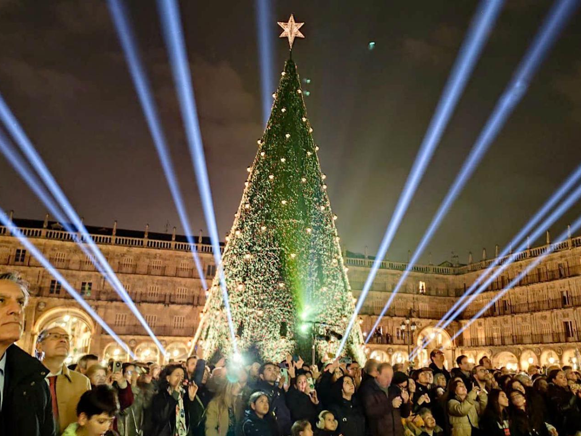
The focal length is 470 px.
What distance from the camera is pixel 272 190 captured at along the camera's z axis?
10172 millimetres

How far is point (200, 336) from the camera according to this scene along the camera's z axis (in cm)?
1040

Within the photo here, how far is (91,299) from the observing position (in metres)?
33.3

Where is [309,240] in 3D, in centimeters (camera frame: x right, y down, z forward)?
(40, 49, 993)

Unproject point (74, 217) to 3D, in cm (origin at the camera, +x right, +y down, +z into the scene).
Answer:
(-1573, -1, 3486)

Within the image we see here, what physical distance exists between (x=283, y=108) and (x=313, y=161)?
4.89ft

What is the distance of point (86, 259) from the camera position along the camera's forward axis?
34.5m

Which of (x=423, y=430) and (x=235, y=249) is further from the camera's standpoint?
(x=235, y=249)

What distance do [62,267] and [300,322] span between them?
29.5m

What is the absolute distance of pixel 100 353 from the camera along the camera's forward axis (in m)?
32.5

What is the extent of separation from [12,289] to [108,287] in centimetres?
3445

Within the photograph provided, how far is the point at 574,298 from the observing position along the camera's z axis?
3166 cm

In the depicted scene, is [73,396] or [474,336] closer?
[73,396]

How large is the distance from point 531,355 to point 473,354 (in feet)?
17.3

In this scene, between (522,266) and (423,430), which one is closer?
(423,430)

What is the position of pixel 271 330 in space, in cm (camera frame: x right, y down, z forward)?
(-36, 215, 900)

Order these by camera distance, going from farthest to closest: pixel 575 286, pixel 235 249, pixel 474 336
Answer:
pixel 474 336 → pixel 575 286 → pixel 235 249

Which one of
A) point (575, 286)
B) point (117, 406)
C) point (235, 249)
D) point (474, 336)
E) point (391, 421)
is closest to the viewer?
point (117, 406)

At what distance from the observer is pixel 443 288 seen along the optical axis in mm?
42356

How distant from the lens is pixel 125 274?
3481 cm

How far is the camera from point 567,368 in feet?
24.0

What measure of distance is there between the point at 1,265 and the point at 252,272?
30.3 m

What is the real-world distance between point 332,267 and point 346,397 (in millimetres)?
4945
